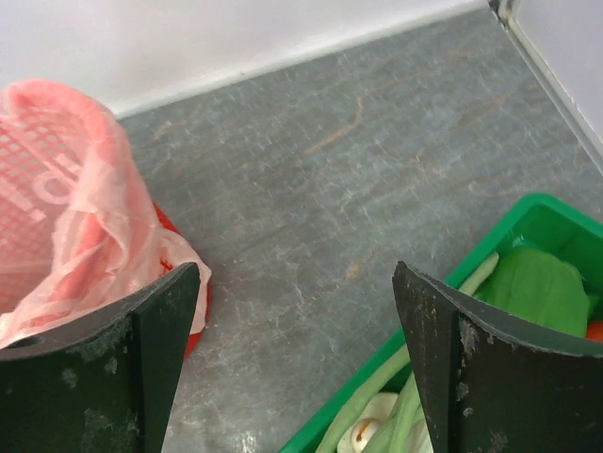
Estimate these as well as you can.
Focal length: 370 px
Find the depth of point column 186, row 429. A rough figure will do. 35 centimeters
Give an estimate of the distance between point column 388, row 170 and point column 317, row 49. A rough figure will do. 25 centimeters
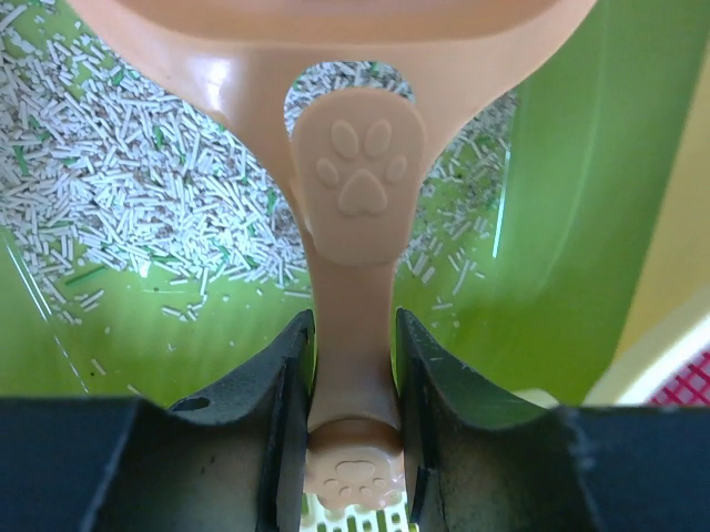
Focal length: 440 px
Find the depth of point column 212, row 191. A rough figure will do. 19 centimeters
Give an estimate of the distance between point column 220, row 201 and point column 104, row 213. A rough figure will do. 5 centimeters
